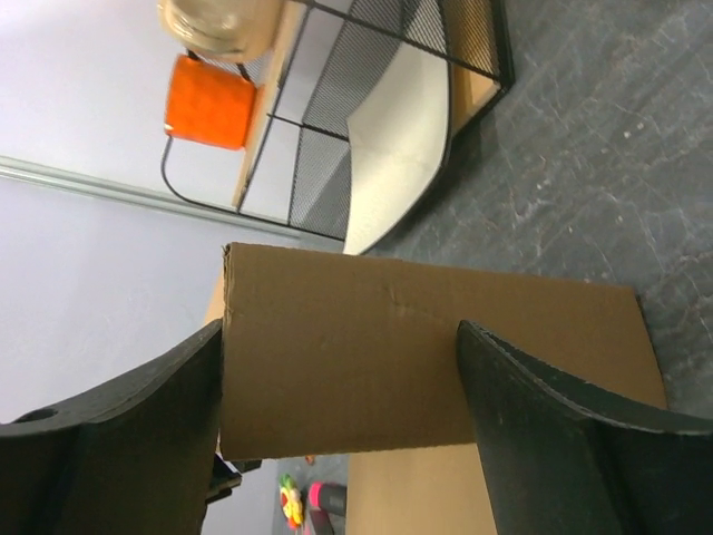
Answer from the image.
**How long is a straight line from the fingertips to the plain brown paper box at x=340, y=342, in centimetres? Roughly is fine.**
2

